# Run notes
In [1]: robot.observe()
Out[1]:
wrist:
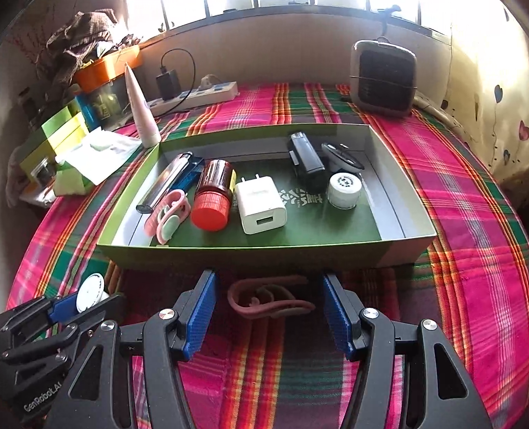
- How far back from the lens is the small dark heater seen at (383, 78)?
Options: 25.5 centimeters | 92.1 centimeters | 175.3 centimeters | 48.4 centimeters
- 25.5 centimeters
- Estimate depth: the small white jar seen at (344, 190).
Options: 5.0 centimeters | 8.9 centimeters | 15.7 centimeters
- 15.7 centimeters
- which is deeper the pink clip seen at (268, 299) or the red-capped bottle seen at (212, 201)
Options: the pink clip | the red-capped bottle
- the red-capped bottle
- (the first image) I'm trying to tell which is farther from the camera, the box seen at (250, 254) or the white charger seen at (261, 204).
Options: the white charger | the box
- the white charger
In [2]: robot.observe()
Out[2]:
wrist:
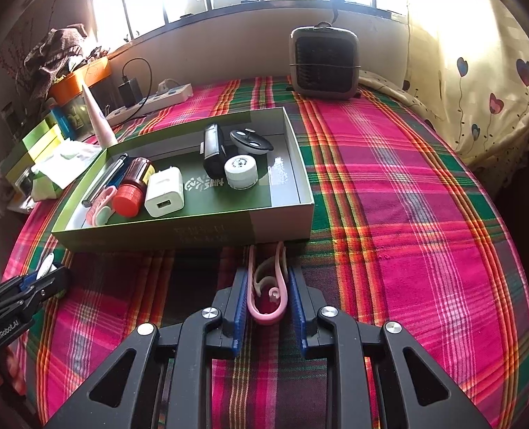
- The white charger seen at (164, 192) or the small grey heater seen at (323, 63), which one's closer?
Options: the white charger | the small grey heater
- the white charger
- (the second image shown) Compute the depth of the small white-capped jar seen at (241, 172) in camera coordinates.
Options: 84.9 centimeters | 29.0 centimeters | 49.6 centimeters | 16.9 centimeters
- 16.9 centimeters
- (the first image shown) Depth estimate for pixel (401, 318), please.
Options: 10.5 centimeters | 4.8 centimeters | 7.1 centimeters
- 10.5 centimeters
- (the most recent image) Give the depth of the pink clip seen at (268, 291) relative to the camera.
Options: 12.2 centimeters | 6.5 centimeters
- 12.2 centimeters
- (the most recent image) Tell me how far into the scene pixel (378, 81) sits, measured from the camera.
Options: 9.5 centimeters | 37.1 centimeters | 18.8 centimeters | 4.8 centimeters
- 37.1 centimeters
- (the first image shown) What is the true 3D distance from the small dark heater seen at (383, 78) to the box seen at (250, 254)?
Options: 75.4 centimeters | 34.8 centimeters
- 34.8 centimeters
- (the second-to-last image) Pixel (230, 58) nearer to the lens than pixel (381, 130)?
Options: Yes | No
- No
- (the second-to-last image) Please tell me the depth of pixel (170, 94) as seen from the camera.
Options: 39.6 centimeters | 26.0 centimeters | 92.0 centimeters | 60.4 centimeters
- 39.6 centimeters
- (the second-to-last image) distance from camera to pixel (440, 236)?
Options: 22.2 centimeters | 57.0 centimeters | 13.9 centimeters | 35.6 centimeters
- 13.9 centimeters
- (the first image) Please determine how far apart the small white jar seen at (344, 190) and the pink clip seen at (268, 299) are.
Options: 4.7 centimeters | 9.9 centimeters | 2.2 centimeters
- 9.9 centimeters
